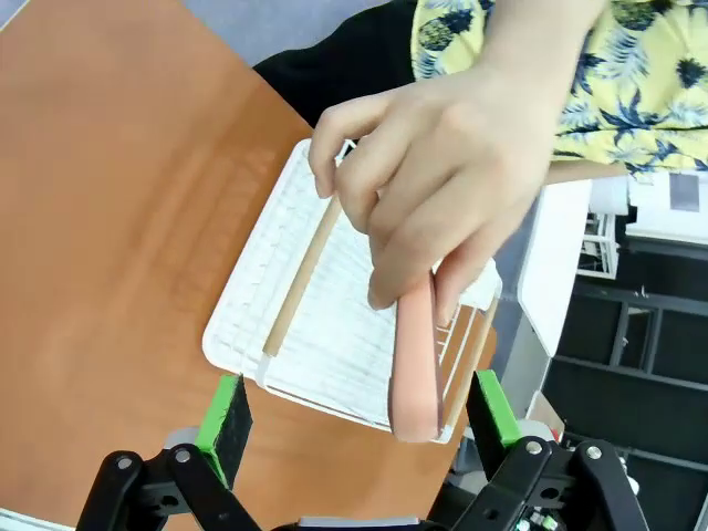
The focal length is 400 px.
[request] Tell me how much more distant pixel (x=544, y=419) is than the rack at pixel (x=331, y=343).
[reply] About 1.262 m further away.
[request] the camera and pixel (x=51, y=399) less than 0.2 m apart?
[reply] no
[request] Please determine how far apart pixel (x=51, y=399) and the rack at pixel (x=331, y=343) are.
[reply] About 0.388 m.
